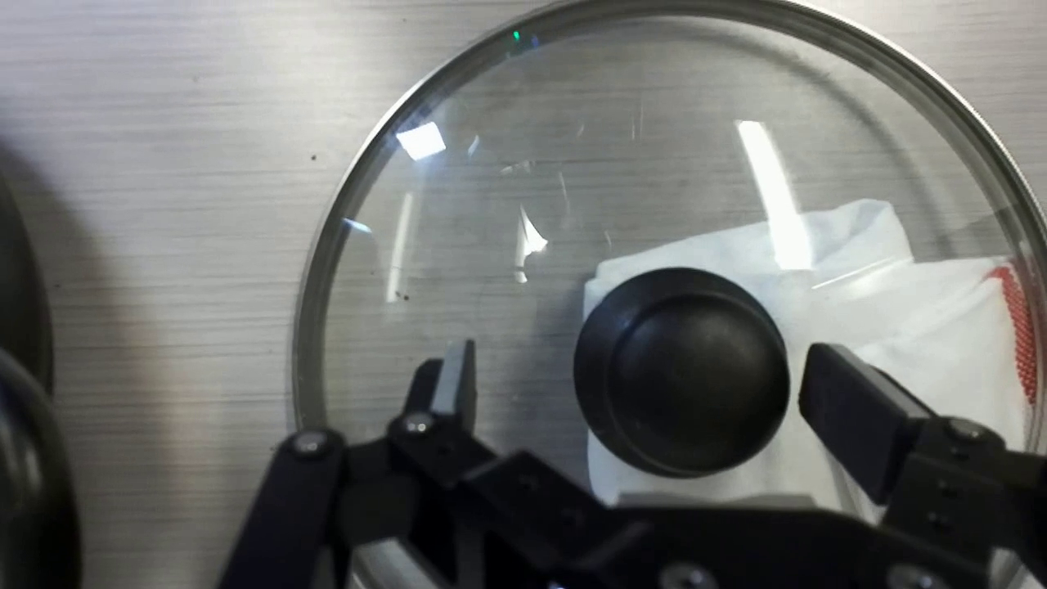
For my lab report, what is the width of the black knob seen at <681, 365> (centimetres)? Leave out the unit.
5.6
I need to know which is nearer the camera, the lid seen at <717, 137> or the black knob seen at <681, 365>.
black knob
